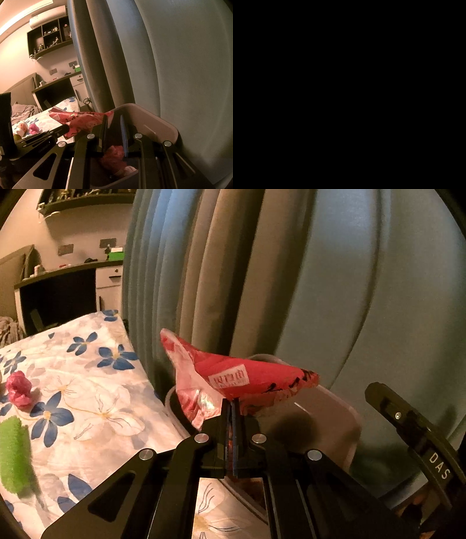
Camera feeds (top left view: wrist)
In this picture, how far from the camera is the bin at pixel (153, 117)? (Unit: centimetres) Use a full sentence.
From the viewpoint of this photo, the bin at pixel (153, 117) is 25.5 cm away.

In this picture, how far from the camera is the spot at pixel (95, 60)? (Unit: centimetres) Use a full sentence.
From the lens, the spot at pixel (95, 60) is about 33.9 cm away.

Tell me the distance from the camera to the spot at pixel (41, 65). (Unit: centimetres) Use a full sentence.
The spot at pixel (41, 65) sits 150.3 cm from the camera.

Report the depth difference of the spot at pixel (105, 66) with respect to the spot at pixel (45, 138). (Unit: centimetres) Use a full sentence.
The depth of the spot at pixel (105, 66) exceeds that of the spot at pixel (45, 138) by 23.6 cm.

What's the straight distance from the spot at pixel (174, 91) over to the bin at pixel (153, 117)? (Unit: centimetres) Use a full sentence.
A straight line from the spot at pixel (174, 91) to the bin at pixel (153, 117) would be 11.6 cm long.

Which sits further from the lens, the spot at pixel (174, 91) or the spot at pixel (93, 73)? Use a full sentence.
Comparing how far the spot at pixel (93, 73) and the spot at pixel (174, 91) are from the camera, the farther is the spot at pixel (93, 73).

